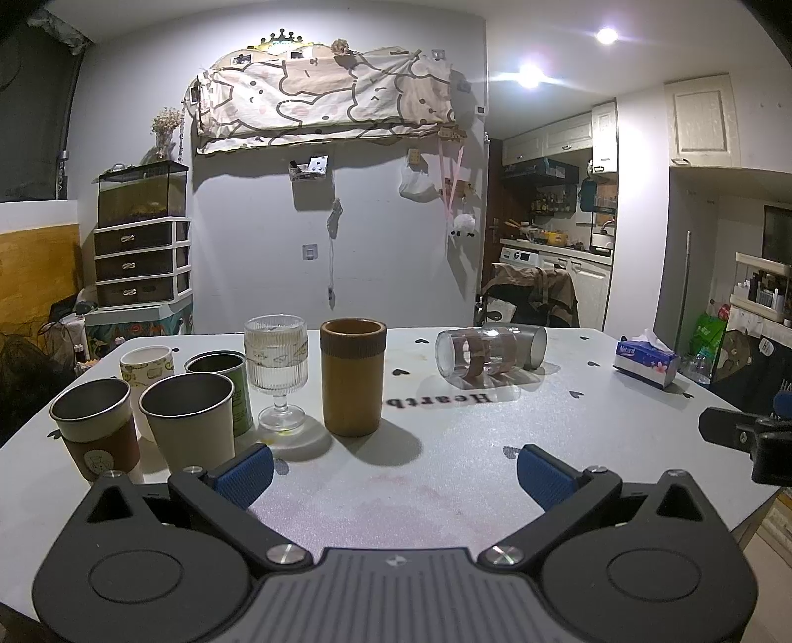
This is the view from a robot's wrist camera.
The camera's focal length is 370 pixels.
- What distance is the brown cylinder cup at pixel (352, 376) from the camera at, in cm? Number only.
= 38.6
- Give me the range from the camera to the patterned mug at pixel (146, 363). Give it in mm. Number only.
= 321
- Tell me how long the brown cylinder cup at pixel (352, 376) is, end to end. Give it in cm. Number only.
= 13.6
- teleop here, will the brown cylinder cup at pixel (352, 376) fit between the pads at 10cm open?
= Yes.
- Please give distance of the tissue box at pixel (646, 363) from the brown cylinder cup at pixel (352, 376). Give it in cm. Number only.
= 53.0
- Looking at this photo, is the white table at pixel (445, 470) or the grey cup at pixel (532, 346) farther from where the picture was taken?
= grey cup
